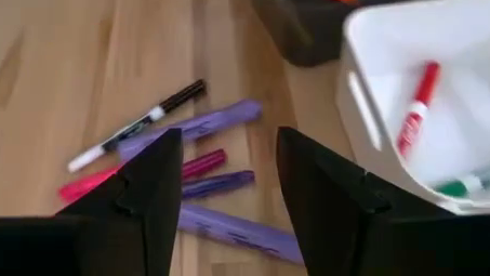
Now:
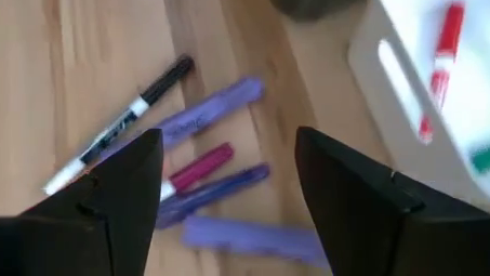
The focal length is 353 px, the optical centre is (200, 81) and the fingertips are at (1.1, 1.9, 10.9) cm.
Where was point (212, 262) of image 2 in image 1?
[193, 248]
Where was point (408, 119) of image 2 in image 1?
[370, 139]
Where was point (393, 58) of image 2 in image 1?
[358, 86]
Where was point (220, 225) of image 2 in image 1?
[207, 216]
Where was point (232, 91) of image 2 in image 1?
[232, 108]
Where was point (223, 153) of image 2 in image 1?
[217, 157]
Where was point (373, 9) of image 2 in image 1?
[345, 48]
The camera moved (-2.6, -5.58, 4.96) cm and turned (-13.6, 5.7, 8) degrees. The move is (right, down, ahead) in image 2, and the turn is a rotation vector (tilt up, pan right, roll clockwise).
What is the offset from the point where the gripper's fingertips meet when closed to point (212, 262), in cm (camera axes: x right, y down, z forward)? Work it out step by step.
Same point in image 1: (193, 248)
Lens distortion: small
With the camera's turn undone = (193, 248) rotated by (13.6, -5.7, -8) degrees = (176, 157)
Parallax in y = 157 - 262 = -105 px
Pixels from centre = 157 - 81 = 76 px
Depth = (focal length * move down - pixels from centre * move ahead) / parallax = (353 * (-5.58) - 76 * 4.96) / (-105) = (-1969.74 - 376.96) / (-105) = -2346.7 / (-105) = 22.3 cm
Right of the camera = (x - centre x) * depth / focal length = (212 - 200) * 22.3 / 353 = 0.8 cm
Down from the camera = (y - centre y) * depth / focal length = (262 - 81) * 22.3 / 353 = 11.4 cm
Offset = (right, down, depth) - fingertips = (0.8, 11.4, 22.3) - (1.1, 1.9, 10.9) = (-0.3, 9.5, 11.4) cm
Between the fingers? no
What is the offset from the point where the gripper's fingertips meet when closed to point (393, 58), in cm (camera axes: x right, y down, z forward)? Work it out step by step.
Same point in image 1: (358, 86)
Lens distortion: small
With the camera's turn undone = (358, 86) rotated by (13.6, -5.7, -8) degrees = (315, -17)
Parallax in x = 315 - 393 = -78 px
Pixels from centre = 315 - 200 = 115 px
Depth = (focal length * move right - pixels from centre * move ahead) / parallax = (353 * (-2.6) - 115 * 4.96) / (-78) = (-917.8 - 570.4) / (-78) = -1488.2 / (-78) = 19.1 cm
Right of the camera = (x - centre x) * depth / focal length = (393 - 200) * 19.1 / 353 = 10.4 cm
Down from the camera = (y - centre y) * depth / focal length = (58 - 81) * 19.1 / 353 = -1.2 cm
Offset = (right, down, depth) - fingertips = (10.4, -1.2, 19.1) - (1.1, 1.9, 10.9) = (9.3, -3.1, 8.2) cm
Between the fingers? no
